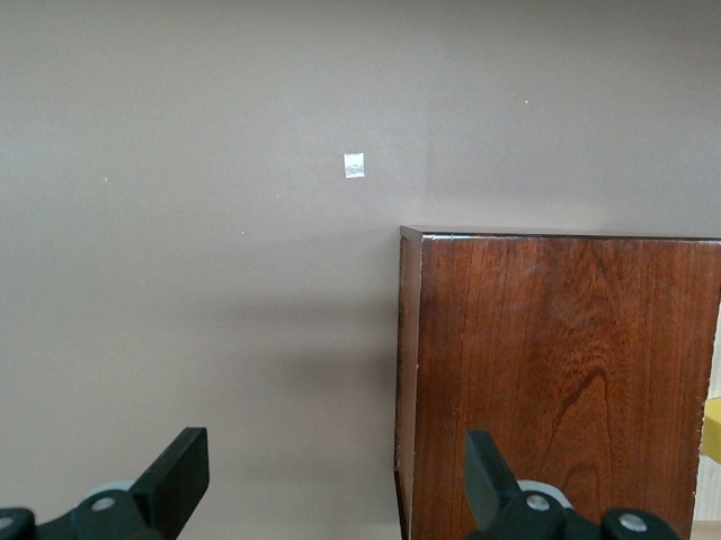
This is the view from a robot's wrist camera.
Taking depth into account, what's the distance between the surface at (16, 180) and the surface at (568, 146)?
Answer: Around 702 mm
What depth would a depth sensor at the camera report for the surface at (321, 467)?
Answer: Around 603 mm
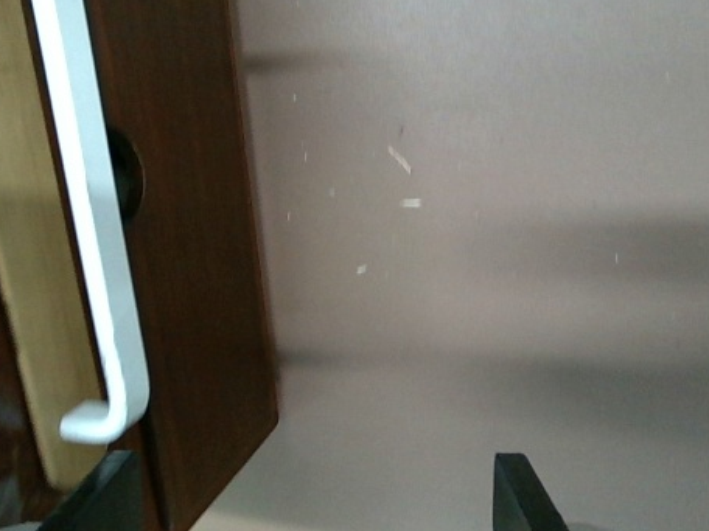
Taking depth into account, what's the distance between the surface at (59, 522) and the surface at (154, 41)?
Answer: Around 197 mm
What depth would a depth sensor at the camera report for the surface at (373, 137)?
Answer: Around 307 mm
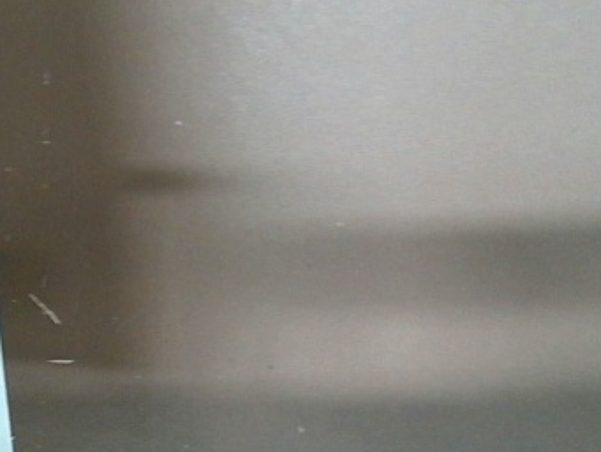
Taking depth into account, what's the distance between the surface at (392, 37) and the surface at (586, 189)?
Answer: Around 85 mm
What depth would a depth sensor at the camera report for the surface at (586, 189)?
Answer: Around 246 mm
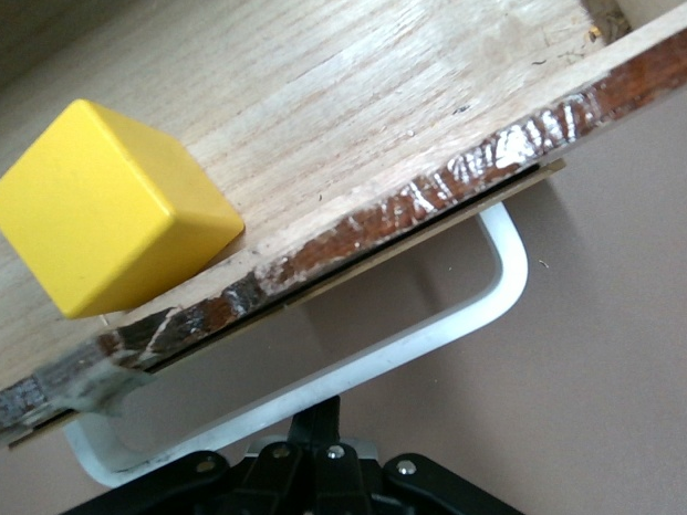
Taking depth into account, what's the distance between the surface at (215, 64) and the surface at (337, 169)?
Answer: Around 67 mm
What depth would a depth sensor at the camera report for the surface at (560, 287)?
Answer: Around 256 mm
